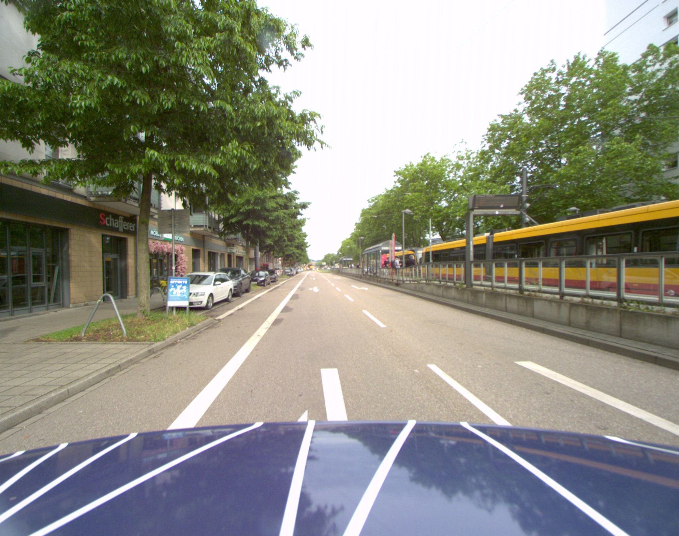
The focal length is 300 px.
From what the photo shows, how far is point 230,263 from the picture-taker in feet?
105

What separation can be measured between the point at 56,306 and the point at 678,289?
20.6 meters

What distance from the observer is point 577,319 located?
20.8 feet

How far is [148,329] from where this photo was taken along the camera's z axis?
280 inches

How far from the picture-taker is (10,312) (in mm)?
9806

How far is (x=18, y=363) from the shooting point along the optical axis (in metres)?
4.64

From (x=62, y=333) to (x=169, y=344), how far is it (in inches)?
130

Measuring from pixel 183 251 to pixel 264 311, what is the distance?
36.7ft

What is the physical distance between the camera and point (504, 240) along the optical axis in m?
18.4

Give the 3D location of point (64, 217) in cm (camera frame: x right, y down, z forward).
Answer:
(-974, -178, 964)

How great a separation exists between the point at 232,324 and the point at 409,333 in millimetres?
5324

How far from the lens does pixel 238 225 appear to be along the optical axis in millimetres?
23237

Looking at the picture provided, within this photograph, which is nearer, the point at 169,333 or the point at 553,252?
the point at 169,333

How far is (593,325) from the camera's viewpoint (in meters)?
6.04

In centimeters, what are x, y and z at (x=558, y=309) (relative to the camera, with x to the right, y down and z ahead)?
(464, 89, 684)

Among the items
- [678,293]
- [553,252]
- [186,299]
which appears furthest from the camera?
[553,252]

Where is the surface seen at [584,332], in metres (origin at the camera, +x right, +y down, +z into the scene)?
(4.68, 1.25, 6.18)

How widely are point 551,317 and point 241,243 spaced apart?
97.6 ft

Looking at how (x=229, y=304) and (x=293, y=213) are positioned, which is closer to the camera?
(x=229, y=304)

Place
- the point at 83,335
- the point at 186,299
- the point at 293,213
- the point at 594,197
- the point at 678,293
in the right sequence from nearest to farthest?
the point at 83,335 → the point at 186,299 → the point at 678,293 → the point at 293,213 → the point at 594,197

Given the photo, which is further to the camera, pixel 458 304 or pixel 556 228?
pixel 556 228

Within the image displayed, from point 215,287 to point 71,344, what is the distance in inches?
241

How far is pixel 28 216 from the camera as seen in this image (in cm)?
838
